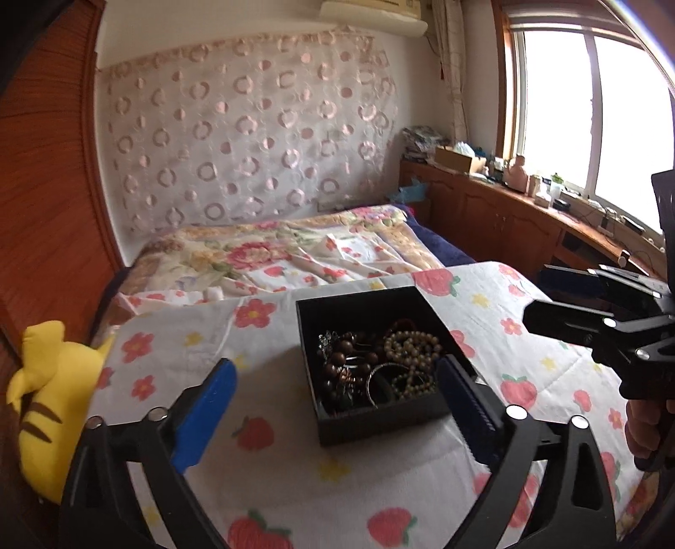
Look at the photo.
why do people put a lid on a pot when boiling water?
it traps the heat so the water boils faster.
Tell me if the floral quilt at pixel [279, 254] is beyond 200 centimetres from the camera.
No
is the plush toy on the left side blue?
no, it's yellow
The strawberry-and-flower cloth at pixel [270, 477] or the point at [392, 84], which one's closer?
The strawberry-and-flower cloth at pixel [270, 477], it seems.
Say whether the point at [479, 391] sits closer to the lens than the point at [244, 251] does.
Yes
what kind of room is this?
it's a bedroom with a bed and a big window.
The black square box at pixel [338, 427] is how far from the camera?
Close to 15.9 centimetres.
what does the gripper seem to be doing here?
probably handling the beaded jewelry in a box
